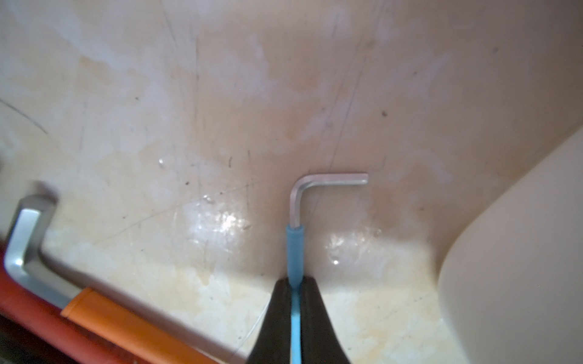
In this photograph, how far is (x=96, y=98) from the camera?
6.9 centimetres

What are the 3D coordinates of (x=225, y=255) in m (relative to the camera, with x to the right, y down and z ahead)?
(-0.029, 0.031, 0.090)

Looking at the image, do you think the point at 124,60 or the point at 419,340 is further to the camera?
the point at 419,340

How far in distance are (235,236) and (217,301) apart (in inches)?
1.43

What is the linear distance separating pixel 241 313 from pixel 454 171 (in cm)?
11.0

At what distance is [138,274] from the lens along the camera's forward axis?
9.3 centimetres

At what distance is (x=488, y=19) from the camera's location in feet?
0.20

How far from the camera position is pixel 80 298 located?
0.299 ft

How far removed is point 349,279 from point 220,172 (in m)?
0.07

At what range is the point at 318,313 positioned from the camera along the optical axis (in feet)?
0.24

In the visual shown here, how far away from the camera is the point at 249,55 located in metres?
0.07

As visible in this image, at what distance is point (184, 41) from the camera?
6.4 centimetres

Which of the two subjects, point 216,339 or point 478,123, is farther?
point 216,339

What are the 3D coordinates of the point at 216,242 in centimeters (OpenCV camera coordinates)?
(-3.2, 2.5, 8.7)

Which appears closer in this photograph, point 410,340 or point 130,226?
point 130,226

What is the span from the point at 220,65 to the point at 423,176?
0.266 ft

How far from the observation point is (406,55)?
6.5 cm
